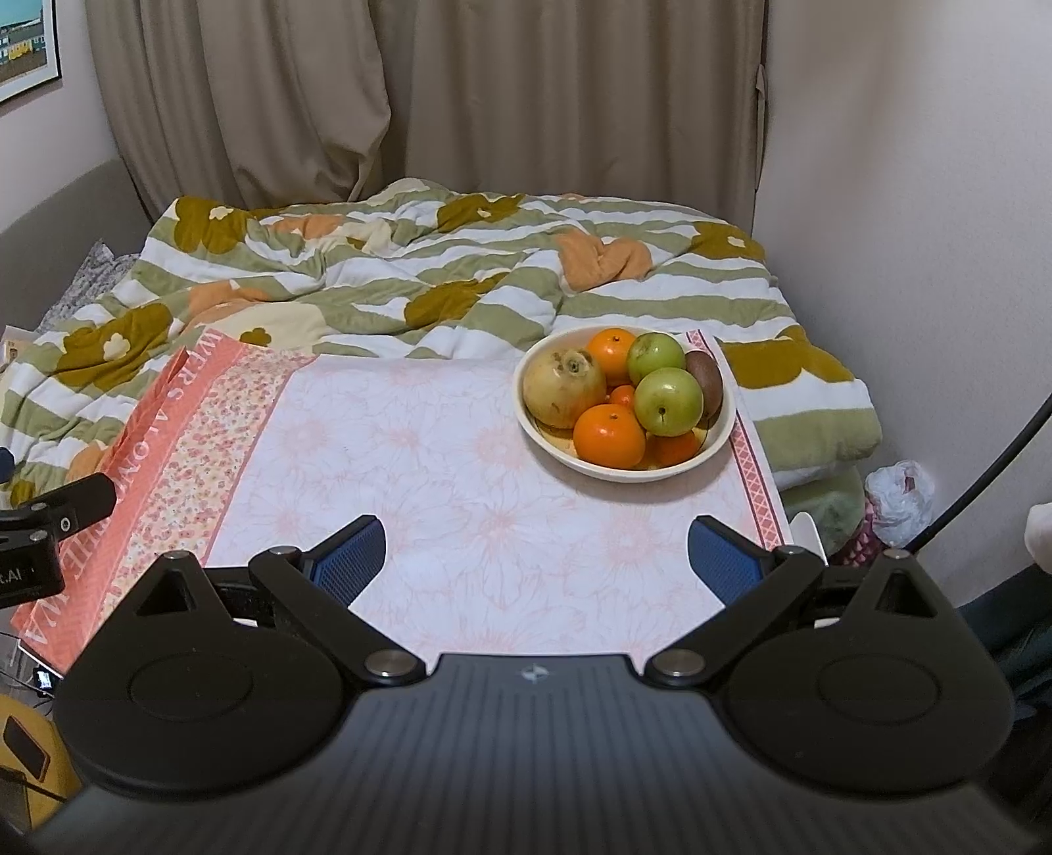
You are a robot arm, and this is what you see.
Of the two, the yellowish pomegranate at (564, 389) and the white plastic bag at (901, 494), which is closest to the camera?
Closer: the yellowish pomegranate
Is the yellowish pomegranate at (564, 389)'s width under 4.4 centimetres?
no
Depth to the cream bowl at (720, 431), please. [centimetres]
Somewhere near 39.9 centimetres.
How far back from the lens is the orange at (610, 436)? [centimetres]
Maybe 37.4 centimetres.
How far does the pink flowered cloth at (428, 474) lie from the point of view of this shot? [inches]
Its depth is about 16.0 inches.
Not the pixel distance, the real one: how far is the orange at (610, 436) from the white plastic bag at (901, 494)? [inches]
Close to 26.2 inches.
